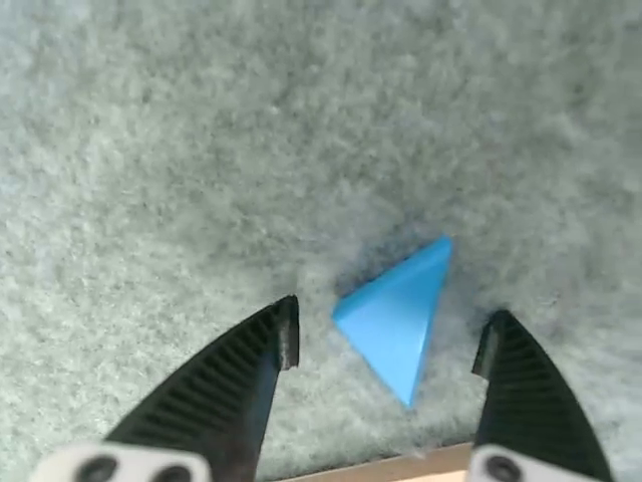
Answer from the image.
Q1. Let me check the distance from the point at x=478, y=163 to the point at x=561, y=80. (in centimeters) Round it.
A1. 2 centimeters

Q2. Give me the range from the camera to the point at x=187, y=49. (in centimeters) Round it.
A2. 10 centimeters

Q3. Which is closer to where the photo was taken from, the point at x=561, y=80 or the point at x=445, y=352?
A3. The point at x=561, y=80

Q4. quick check: the point at x=119, y=225 or the point at x=478, y=163 closer to cam?
A4. The point at x=478, y=163

Q5. How far is the point at x=49, y=117 from me, looking through this camera, in centimeters? Round it.
A5. 12 centimeters

